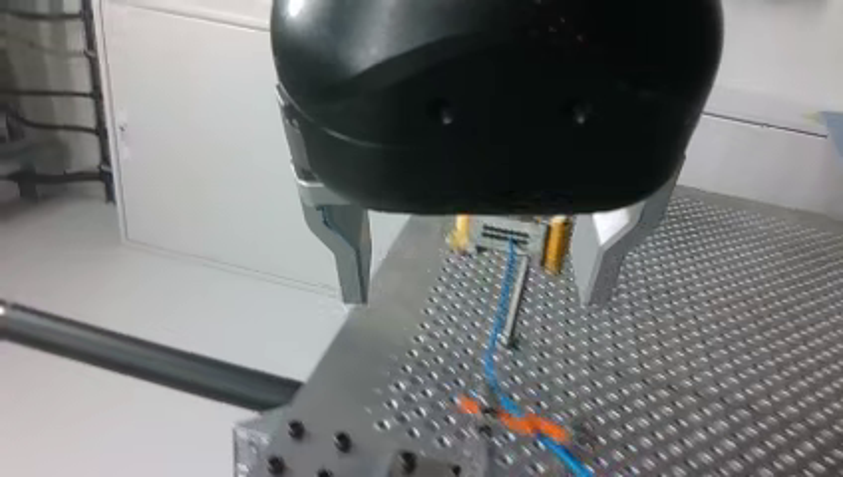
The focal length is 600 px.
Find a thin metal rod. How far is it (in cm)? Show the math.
Location: (197, 374)
Edges: (140, 378), (150, 343)
Apparent size = √((150 - 140)² + (378 - 343)²) = 36 px
True size ≈ 2.6 cm
Distance from the camera = focal length · true size / apparent size = 600 · 2.6 / 36 = 43.3 cm
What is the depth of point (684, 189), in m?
0.914
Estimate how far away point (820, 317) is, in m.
0.615
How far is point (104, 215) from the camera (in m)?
1.981
